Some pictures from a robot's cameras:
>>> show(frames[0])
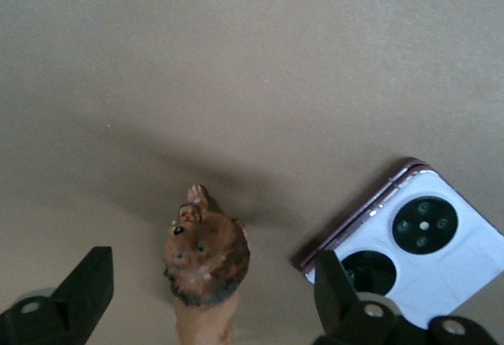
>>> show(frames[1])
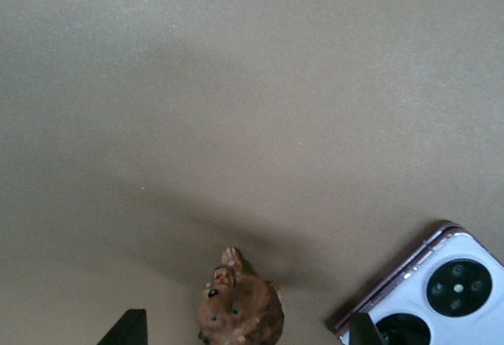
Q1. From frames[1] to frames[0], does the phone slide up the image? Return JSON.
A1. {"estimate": "yes"}

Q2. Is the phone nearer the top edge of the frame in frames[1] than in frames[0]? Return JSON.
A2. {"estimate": "no"}

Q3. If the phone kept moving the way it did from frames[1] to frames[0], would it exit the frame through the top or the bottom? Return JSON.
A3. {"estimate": "the top"}

